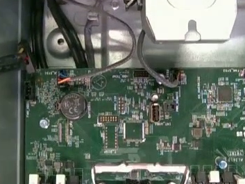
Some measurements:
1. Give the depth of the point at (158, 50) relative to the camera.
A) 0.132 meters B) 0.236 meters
B) 0.236 meters
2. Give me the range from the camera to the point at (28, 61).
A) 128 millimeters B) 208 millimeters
B) 208 millimeters
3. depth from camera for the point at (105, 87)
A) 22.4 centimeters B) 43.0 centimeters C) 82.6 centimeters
A) 22.4 centimeters
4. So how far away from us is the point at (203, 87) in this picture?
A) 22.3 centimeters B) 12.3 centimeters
A) 22.3 centimeters
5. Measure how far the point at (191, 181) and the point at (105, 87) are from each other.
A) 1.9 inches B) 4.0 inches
B) 4.0 inches
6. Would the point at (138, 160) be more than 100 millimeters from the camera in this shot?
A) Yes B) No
A) Yes
